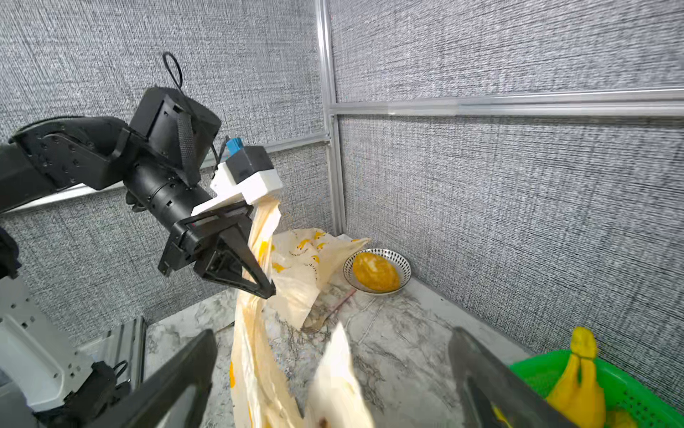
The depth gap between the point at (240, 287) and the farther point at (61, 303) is 14 inches.
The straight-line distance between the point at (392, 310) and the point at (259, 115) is 27 inches.
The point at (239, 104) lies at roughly 29 inches from the camera.
